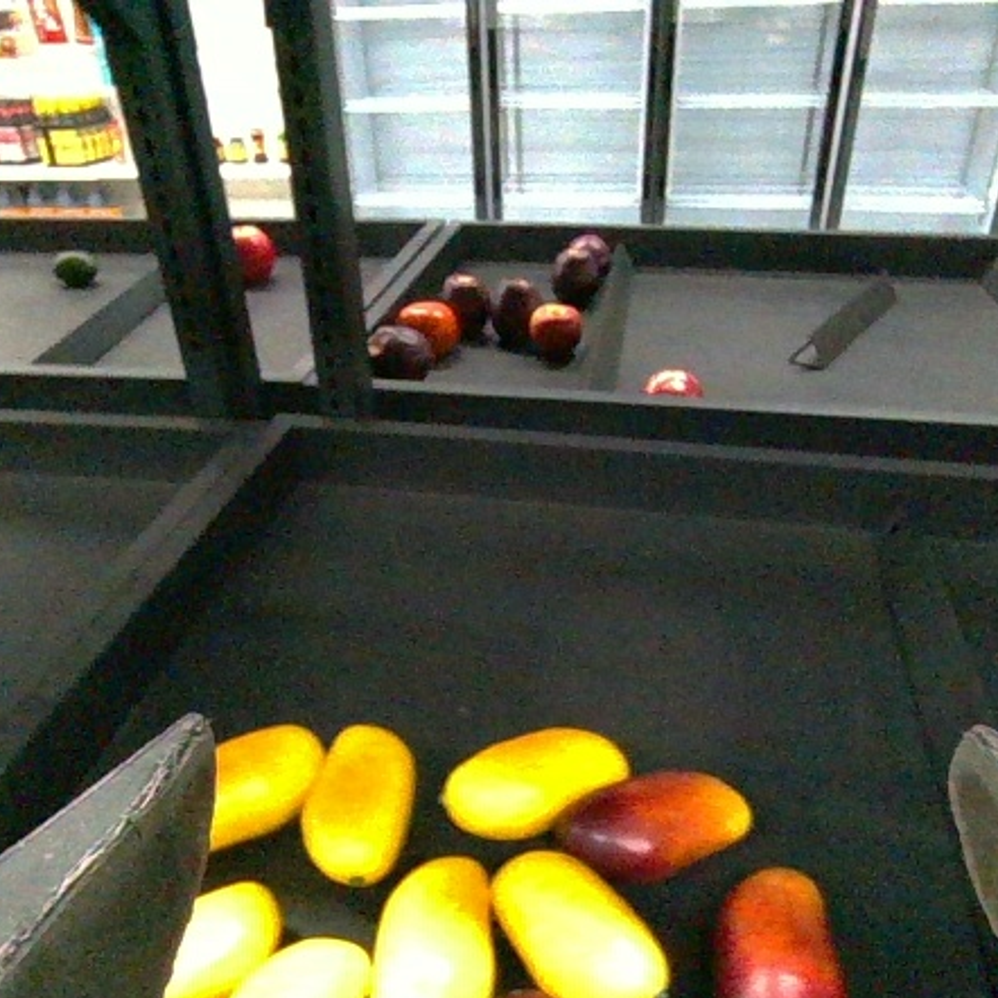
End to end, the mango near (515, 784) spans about 114 millimetres.
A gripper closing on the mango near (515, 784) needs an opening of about 56 millimetres.
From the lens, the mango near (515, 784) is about 543 millimetres away.
